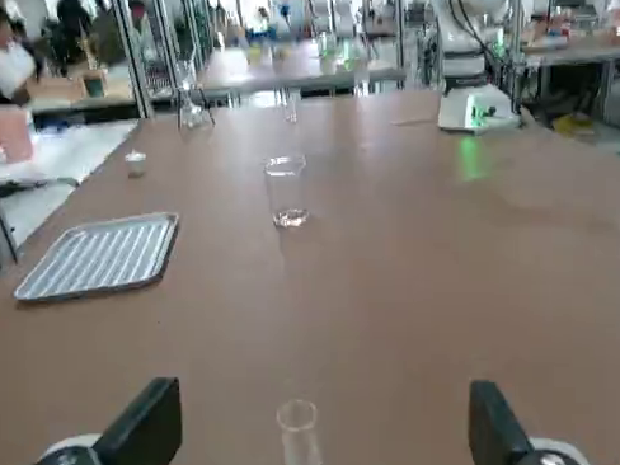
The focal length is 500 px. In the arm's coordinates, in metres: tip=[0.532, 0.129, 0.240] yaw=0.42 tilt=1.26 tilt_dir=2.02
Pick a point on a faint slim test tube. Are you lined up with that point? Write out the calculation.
Faint slim test tube: at (296, 417)
Spot straight below the gripper: below the picture
Offset right in the picture ≈ -0.027 m
Offset up in the picture ≈ 0.057 m
Picture right, in the arm's axes = (cos(yaw), sin(yaw)) = (cos(0.42), sin(0.42)) = (0.913, 0.408)
Picture up, in the arm's axes = (-sin(yaw), cos(yaw)) = (-0.408, 0.913)
Move = offset right × picture right + offset up × picture up = -0.027 × (0.913, 0.408) + 0.057 × (-0.408, 0.913) = (-0.048, 0.041) m
New position = tip + move = (0.532, 0.129) + (-0.048, 0.041) = (0.484, 0.170) m
Length of the move = √((-0.048)² + 0.041²) = 0.063 m
Lined up (within 0.02 m)? 0.063 ≥ 0.02, so no
